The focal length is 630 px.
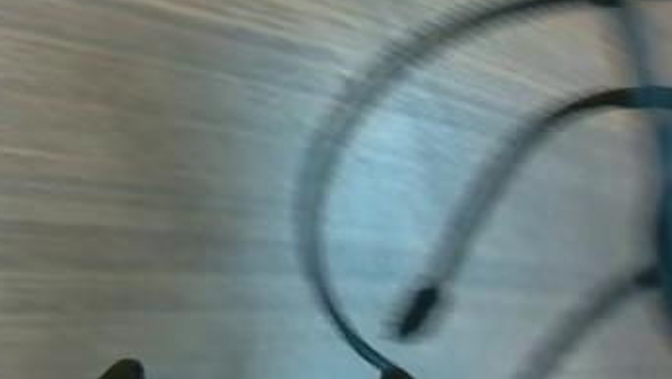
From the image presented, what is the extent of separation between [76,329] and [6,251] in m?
0.03

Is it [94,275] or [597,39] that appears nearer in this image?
[94,275]

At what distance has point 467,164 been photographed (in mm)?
264

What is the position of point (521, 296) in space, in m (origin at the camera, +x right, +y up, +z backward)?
(0.084, -0.049, -0.302)

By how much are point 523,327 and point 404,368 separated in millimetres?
73

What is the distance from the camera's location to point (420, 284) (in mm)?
262

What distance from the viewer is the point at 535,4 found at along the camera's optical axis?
10.66 inches

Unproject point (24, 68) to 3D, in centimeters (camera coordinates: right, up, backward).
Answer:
(-8.3, 3.2, -15.9)

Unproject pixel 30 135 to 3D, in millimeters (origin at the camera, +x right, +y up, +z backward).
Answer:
(-83, 15, -163)

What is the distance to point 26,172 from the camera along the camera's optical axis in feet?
0.54

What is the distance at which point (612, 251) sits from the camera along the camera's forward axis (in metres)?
0.34

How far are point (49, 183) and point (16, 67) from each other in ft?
0.11

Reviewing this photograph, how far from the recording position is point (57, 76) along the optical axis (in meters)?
0.16

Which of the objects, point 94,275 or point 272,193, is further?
point 272,193

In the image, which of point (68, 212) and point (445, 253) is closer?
point (68, 212)

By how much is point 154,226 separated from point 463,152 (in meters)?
0.13

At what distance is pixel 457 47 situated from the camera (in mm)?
249

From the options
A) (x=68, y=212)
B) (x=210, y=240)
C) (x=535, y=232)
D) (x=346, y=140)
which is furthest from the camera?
(x=535, y=232)

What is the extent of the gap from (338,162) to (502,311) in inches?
4.74

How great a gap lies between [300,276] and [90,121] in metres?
0.09

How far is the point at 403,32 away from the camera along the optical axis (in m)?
0.23

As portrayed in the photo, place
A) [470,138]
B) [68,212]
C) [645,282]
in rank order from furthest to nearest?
[645,282] > [470,138] > [68,212]

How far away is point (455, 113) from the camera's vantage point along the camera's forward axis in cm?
25.5
